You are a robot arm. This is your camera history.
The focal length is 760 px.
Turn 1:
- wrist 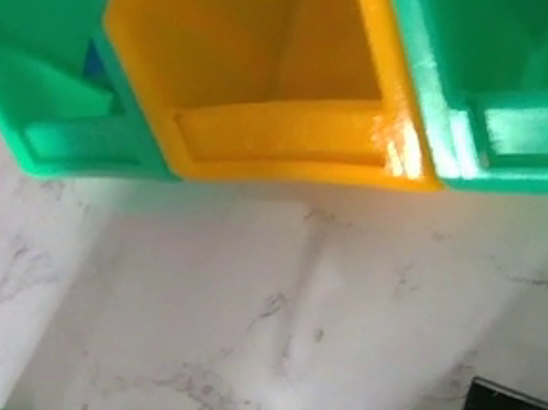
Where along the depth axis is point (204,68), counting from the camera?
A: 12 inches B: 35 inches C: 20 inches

A

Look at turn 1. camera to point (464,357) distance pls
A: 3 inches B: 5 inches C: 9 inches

C

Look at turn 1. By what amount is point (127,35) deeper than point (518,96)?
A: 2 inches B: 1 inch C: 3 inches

C

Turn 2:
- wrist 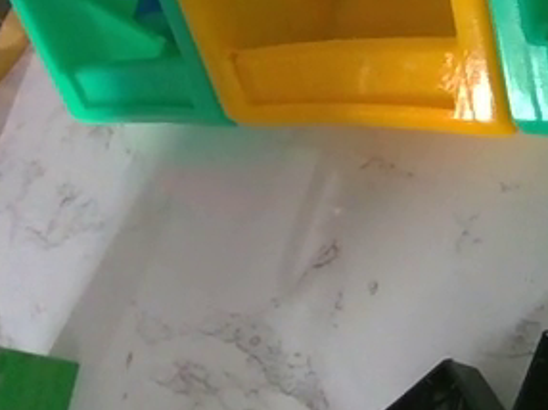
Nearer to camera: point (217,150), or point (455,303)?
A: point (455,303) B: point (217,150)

A

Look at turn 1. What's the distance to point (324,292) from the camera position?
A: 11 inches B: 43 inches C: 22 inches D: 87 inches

A

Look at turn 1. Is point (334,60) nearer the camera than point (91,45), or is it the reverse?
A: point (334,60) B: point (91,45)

A

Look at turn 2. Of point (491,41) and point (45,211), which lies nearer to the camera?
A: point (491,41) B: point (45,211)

A

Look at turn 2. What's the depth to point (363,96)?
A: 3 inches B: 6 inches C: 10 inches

C

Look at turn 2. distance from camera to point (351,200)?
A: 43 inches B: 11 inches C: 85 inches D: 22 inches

B

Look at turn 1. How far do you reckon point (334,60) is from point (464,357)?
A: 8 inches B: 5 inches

B

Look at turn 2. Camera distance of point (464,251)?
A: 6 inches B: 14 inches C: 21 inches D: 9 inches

D

